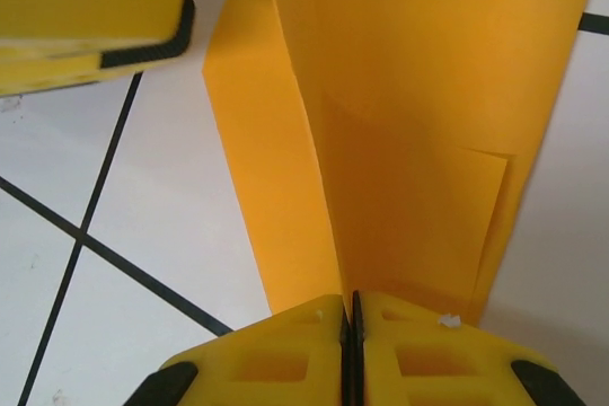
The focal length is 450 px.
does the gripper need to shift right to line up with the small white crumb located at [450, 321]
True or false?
True
